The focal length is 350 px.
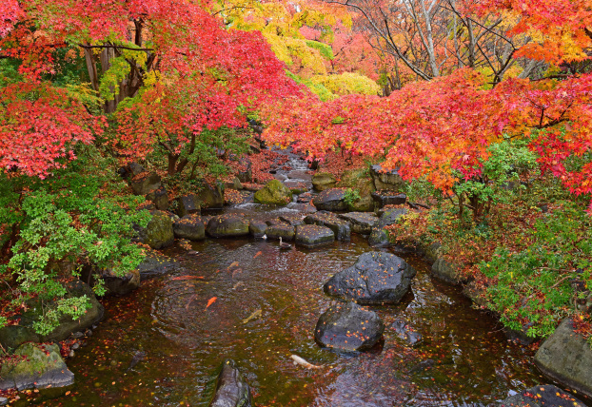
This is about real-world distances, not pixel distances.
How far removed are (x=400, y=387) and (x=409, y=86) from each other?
318 inches

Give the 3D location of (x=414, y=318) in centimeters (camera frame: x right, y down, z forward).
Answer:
(287, 278, 852)

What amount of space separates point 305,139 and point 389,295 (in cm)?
473

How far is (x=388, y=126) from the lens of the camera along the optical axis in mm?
8286

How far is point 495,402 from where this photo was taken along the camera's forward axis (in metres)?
5.85

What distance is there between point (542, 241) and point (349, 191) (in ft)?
34.7

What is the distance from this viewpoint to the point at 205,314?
8.50m

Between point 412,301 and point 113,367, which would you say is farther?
point 412,301

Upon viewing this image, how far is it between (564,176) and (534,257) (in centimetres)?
212

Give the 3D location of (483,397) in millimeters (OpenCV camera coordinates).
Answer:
(3177, 3305, 5973)

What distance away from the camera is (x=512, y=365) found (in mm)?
6734

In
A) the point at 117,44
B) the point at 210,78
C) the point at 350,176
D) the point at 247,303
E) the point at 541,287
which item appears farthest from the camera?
the point at 350,176

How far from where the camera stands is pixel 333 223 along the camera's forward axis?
14.2 meters

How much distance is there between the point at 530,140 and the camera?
7185mm

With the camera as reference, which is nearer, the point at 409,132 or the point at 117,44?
the point at 409,132

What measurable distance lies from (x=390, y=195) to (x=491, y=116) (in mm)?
10779

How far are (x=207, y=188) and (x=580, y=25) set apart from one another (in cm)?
1475

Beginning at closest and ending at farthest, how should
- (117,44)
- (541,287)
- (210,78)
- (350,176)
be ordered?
(541,287) < (210,78) < (117,44) < (350,176)

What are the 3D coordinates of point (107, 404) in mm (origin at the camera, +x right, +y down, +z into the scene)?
(-3082, 3284, 5740)

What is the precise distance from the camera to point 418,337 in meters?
7.66

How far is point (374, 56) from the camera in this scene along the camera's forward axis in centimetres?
2651

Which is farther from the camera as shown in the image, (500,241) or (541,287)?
(500,241)

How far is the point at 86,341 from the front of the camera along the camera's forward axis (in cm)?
733
